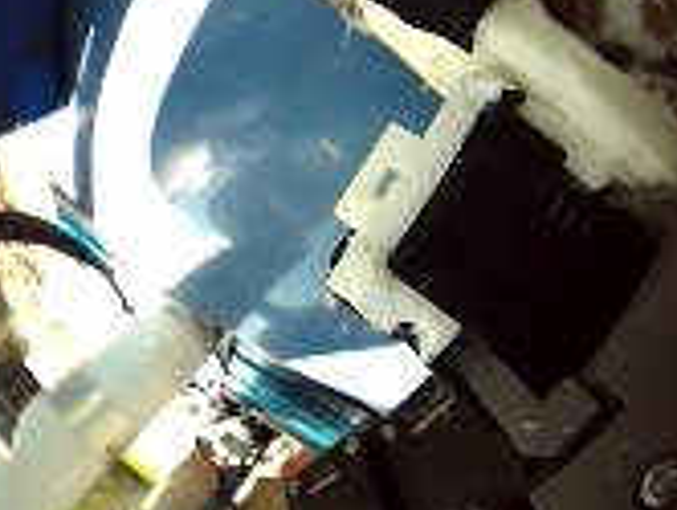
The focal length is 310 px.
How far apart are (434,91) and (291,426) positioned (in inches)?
14.97

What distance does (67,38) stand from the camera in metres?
0.117

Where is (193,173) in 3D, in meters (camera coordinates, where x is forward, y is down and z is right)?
(0.143, -0.042, -0.073)

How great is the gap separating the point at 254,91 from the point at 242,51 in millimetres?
17

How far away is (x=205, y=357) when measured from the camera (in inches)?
12.08

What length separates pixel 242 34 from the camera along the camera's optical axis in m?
0.096

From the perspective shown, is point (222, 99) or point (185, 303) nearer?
point (222, 99)

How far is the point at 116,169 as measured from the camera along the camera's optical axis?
0.163 meters

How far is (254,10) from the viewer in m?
0.090

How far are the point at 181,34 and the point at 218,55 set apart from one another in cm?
2.3

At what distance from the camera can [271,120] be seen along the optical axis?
0.374ft

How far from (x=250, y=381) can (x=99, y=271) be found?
25.1 cm

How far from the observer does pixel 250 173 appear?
0.431 ft

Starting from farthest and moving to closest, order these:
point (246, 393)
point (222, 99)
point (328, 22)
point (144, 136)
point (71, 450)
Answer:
1. point (246, 393)
2. point (71, 450)
3. point (144, 136)
4. point (222, 99)
5. point (328, 22)

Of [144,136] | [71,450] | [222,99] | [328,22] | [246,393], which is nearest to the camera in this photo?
[328,22]

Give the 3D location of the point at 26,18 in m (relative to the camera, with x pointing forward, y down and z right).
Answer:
(0.090, -0.147, -0.184)

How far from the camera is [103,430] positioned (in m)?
0.203

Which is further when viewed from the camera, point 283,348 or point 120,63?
point 283,348

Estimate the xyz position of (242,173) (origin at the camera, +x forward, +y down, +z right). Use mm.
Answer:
(133, -37, -43)

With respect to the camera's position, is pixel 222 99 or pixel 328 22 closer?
pixel 328 22

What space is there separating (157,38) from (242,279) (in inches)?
5.37

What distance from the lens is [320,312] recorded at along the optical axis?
16.5cm

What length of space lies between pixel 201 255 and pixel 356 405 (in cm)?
20.1
